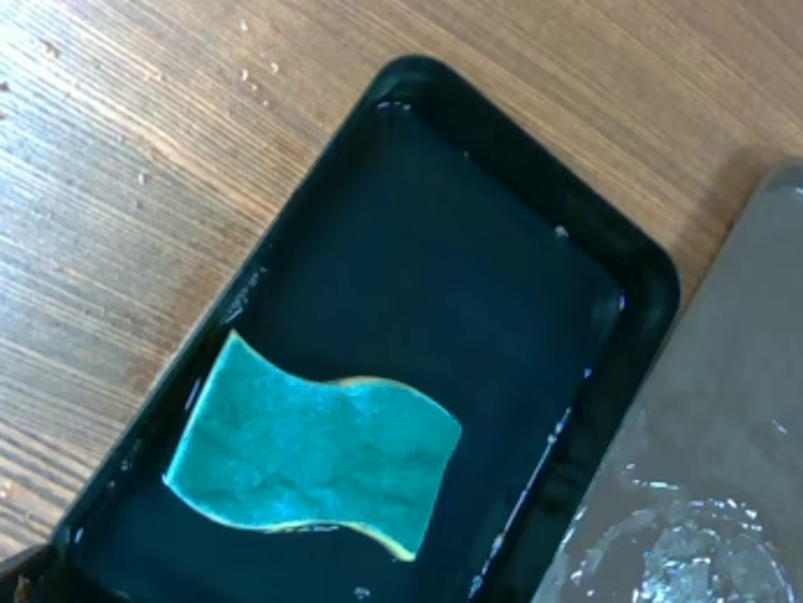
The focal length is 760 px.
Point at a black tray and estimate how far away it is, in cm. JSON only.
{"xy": [449, 274], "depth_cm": 37.3}
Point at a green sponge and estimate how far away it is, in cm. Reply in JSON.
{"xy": [305, 453], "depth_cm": 31.2}
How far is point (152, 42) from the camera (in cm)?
32.8
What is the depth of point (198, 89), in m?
0.334
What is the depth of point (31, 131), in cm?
30.6
